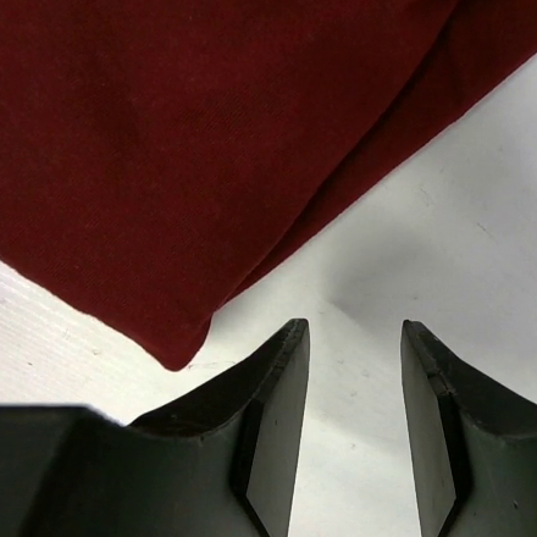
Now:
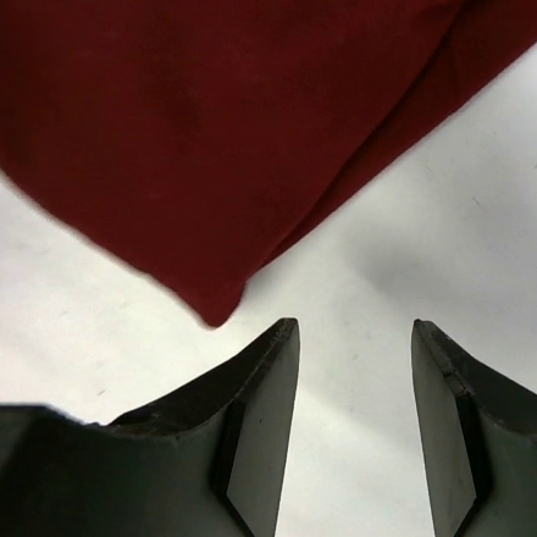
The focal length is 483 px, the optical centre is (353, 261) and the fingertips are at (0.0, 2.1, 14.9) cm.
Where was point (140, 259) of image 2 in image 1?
[80, 298]
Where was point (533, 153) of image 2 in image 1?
out of view
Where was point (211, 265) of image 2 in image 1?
[166, 303]
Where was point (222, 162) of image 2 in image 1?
[172, 188]
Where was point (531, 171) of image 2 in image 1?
out of view
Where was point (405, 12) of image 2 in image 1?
[392, 4]
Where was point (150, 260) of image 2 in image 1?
[92, 299]
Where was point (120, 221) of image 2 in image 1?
[53, 259]
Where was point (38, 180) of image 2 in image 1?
out of view
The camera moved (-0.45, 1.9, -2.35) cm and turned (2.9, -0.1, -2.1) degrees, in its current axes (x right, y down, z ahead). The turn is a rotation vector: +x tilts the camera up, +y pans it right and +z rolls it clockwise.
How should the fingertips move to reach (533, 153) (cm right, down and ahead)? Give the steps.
Match in image 1: out of view, so can't triangulate
Depth ≈ 16.3 cm
Right of the camera = (x − centre x) × depth ÷ focal length = (533 − 353) × 16.3 ÷ 483 = 6.1 cm
Down from the camera = (y − centre y) × depth ÷ focal length = (153 − 261) × 16.3 ÷ 483 = -3.6 cm
From the fingertips = (right, down, depth) − fingertips = (6.1, -3.6, 16.3) − (0.0, 2.1, 14.9) = (6.1, -5.7, 1.4) cm
Would the fingertips close on that exact spot? no
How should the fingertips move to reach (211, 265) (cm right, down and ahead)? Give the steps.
Match in image 1: (166, 303)
Lens distortion: small
With the camera's turn undone = (166, 303) rotated by (-2.9, 0.1, 2.1) degrees = (164, 321)
Disparity in y = 321 − 265 = 56 px
Pixels from centre = 321 − 261 = 60 px
Depth = (focal length × move down − pixels from centre × move ahead) ÷ disparity = (483 × 1.9 − 60 × (-2.35)) ÷ 56 = (917.7 − (-141)) ÷ 56 = 1058.7 ÷ 56 = 18.9 cm
Right of the camera = (x − centre x) × depth ÷ focal length = (211 − 353) × 18.9 ÷ 483 = -5.6 cm
Down from the camera = (y − centre y) × depth ÷ focal length = (265 − 261) × 18.9 ÷ 483 = 0.2 cm
From the fingertips = (right, down, depth) − fingertips = (-5.6, 0.2, 18.9) − (0.0, 2.1, 14.9) = (-5.6, -1.9, 4.0) cm
Would the fingertips close on that exact spot? no
